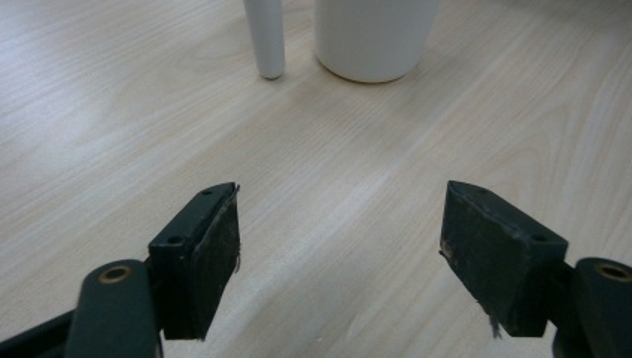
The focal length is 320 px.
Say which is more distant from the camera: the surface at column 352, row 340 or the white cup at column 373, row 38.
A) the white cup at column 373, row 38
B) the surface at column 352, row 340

A)

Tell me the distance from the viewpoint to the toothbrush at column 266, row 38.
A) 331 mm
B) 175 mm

B)

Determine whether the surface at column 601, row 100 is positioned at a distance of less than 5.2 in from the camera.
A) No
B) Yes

A)

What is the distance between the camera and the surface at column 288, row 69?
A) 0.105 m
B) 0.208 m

B)

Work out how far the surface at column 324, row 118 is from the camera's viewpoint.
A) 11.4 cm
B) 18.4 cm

B)

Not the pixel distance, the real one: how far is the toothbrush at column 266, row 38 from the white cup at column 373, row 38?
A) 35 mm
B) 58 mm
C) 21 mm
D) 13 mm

B)

